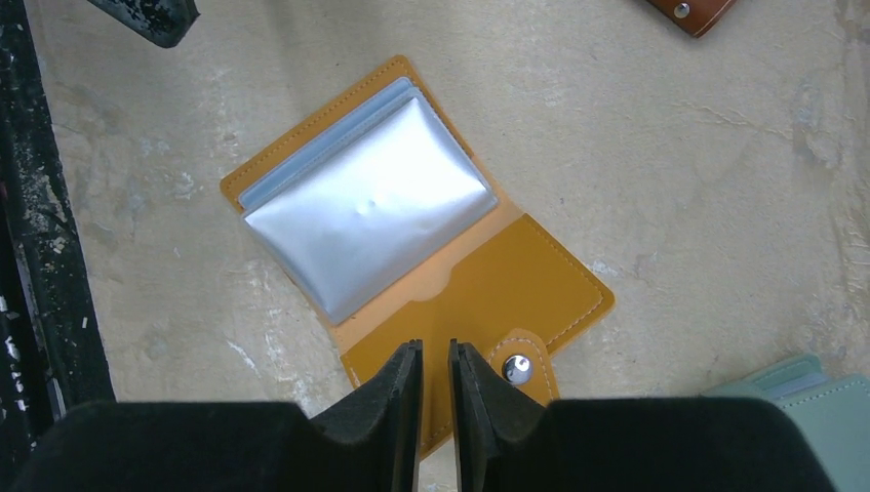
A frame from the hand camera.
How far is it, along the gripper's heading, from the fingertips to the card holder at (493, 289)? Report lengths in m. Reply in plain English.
About 0.038 meters along the axis.

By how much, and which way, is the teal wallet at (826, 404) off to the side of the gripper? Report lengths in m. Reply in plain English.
0.167 meters to the right, approximately.

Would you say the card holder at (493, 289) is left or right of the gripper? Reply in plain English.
My answer: right.

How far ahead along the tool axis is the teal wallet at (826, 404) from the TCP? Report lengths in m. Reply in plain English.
Close to 0.010 meters.

